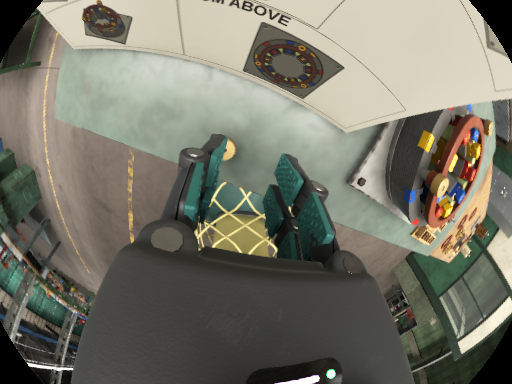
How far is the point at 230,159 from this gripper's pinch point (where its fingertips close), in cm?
9.1

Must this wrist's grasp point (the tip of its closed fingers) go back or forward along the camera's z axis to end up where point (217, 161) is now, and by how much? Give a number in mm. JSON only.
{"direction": "back", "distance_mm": 38}

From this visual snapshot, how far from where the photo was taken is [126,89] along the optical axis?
146mm

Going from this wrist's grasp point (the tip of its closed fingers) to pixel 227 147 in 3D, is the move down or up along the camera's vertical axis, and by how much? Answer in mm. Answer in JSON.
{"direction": "up", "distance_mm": 43}

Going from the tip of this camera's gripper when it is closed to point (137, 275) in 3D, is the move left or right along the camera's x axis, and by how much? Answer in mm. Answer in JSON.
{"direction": "left", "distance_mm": 16}

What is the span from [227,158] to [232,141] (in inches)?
0.81

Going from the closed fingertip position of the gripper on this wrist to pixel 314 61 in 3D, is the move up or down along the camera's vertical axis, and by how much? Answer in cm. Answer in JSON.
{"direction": "up", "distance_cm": 9.3}

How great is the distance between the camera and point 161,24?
8.2 centimetres

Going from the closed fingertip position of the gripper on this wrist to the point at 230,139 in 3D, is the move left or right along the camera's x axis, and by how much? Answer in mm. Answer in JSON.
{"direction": "left", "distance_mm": 22}

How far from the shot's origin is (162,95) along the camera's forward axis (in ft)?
0.521

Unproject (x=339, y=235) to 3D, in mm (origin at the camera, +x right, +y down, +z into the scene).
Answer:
(844, 440, 1568)

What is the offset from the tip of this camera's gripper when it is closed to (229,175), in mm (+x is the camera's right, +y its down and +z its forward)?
(-28, -14, 93)

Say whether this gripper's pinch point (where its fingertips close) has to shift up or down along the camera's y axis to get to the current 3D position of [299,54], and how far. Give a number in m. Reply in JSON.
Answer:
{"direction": "up", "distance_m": 0.097}

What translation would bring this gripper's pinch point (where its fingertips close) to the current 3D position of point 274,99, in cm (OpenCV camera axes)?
(2.7, -9.6, 4.4)

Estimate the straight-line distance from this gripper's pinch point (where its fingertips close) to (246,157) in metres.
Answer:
0.088

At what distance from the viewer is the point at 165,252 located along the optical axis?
0.107 ft

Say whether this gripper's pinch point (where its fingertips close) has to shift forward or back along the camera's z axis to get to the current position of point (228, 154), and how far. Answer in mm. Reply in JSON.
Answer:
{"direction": "forward", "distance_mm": 64}

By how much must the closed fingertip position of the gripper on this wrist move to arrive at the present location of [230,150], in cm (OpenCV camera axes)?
(-2.2, -4.0, 6.1)
